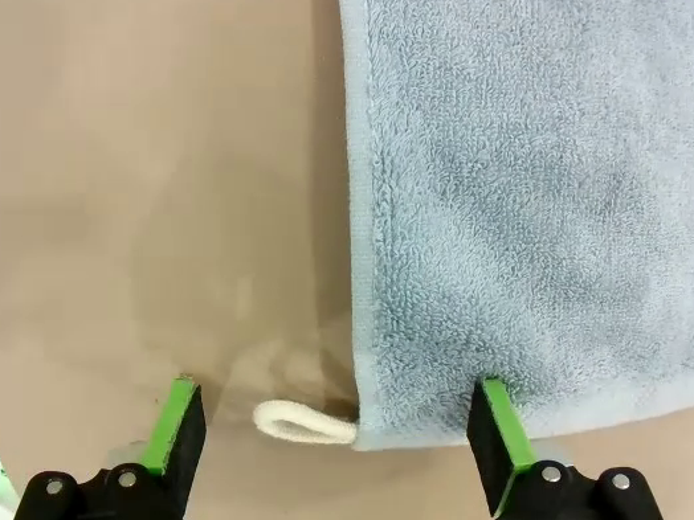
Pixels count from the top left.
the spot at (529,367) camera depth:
14.3 cm
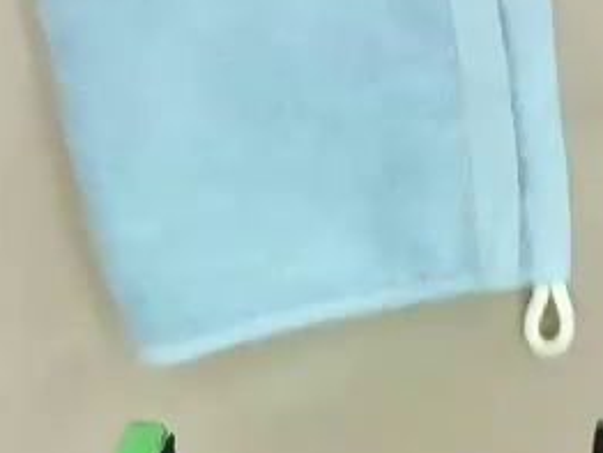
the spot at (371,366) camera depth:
33.6 cm
